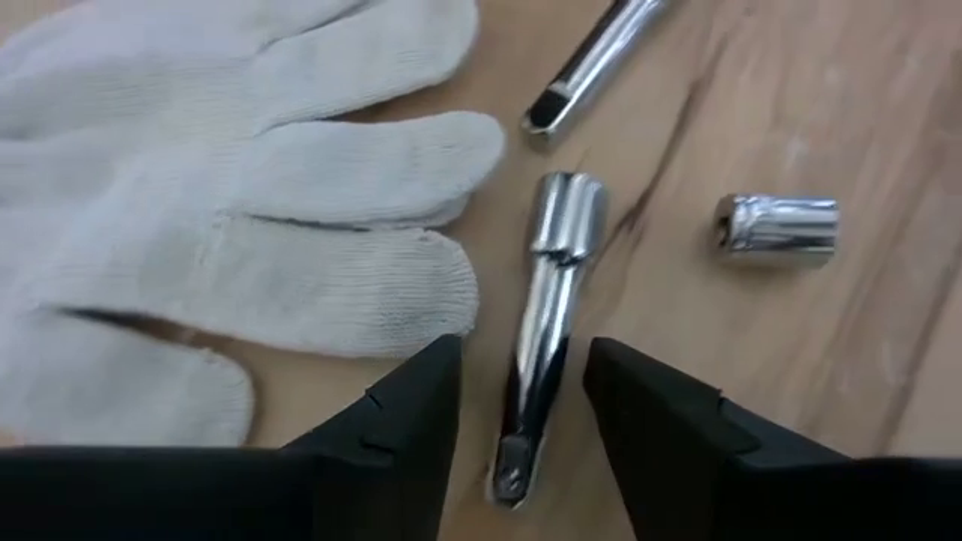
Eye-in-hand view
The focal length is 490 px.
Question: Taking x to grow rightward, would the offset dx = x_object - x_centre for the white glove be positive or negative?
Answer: negative

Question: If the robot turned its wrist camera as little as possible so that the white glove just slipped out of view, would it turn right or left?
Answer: right

